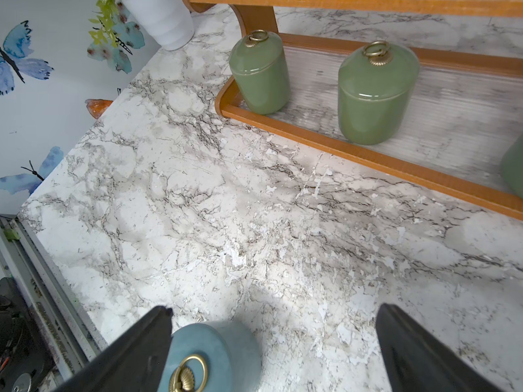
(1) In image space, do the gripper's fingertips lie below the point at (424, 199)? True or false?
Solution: True
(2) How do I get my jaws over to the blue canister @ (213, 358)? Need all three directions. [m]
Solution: left 0.047, down 0.089 and forward 0.034
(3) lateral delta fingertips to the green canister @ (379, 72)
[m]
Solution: right 0.098
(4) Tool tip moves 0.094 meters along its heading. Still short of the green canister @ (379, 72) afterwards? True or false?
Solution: True
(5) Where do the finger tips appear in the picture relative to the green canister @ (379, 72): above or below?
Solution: Below
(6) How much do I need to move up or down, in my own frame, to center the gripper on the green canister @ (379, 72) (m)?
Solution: up 0.091
